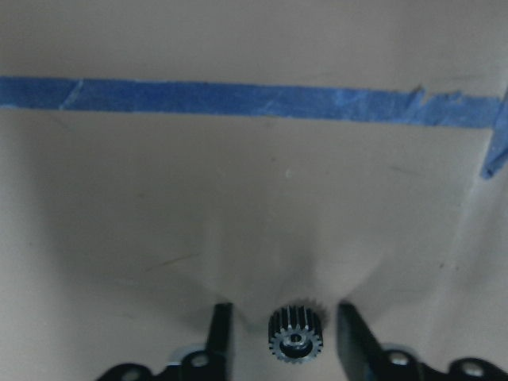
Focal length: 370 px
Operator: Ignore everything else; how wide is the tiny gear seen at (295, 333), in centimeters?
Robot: 2.1
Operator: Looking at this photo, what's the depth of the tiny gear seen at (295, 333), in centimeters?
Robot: 14.6
